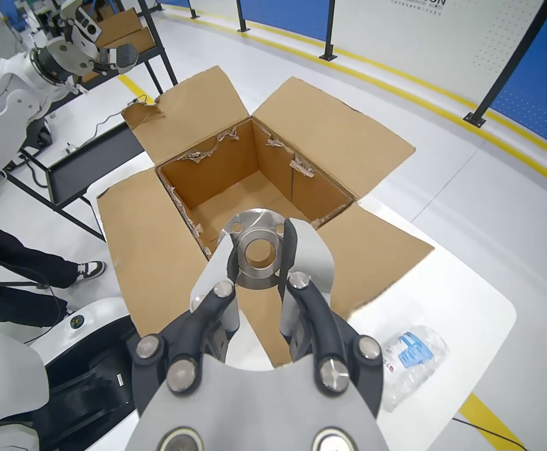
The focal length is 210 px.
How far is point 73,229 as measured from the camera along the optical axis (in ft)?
4.159

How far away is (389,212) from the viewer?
0.474 meters

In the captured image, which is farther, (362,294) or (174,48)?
(174,48)

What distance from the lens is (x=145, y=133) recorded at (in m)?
0.405

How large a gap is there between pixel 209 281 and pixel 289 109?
42.1 centimetres

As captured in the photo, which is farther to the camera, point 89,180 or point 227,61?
point 227,61

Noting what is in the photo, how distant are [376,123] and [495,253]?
1.241 metres

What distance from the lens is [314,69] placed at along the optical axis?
6.619 feet

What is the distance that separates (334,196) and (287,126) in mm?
170

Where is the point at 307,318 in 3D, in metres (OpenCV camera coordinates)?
(0.014, 0.034, 0.074)

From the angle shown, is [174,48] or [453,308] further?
[174,48]

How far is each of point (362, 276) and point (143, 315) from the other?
0.898 ft

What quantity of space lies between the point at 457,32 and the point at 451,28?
4.9cm

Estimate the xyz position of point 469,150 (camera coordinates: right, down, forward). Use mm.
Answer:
(1412, -513, 1363)

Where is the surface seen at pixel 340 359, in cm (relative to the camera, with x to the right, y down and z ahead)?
(2.1, 4.1, 6.1)

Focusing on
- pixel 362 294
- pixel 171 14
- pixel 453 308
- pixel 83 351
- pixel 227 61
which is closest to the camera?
pixel 362 294

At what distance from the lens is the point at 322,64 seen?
80.21 inches

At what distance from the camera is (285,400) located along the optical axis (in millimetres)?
52

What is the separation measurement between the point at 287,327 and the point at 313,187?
338 mm

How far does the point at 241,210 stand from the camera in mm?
521

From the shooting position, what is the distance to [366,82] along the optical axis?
1854mm

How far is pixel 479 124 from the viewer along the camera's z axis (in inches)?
57.73

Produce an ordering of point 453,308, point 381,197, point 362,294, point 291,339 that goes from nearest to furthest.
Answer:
1. point 291,339
2. point 362,294
3. point 453,308
4. point 381,197
